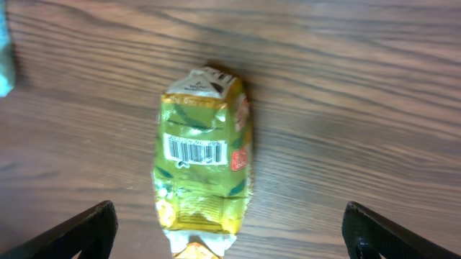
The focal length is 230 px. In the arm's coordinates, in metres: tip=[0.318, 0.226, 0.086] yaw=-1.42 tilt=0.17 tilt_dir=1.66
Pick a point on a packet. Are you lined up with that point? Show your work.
Packet: at (202, 173)
Going straight down, the gripper lands at: (243, 148)
Gap right in the image ≈ -0.023 m
Gap up in the image ≈ -0.014 m
Image right, in the arm's axes = (cos(yaw), sin(yaw)) = (cos(-1.42), sin(-1.42)) = (0.150, -0.989)
Image up, in the arm's axes = (-sin(yaw), cos(yaw)) = (0.989, 0.150)
Move = gap right × image right + gap up × image up = -0.023 × (0.150, -0.989) + (-0.014) × (0.989, 0.150) = (-0.017, 0.021) m
Goal = tip + move = (0.318, 0.226) + (-0.017, 0.021) = (0.301, 0.247) m
Length of the move = √((-0.017)² + 0.021²) = 0.027 m
Lined up (within 0.02 m)? 0.027 ≥ 0.02, so no
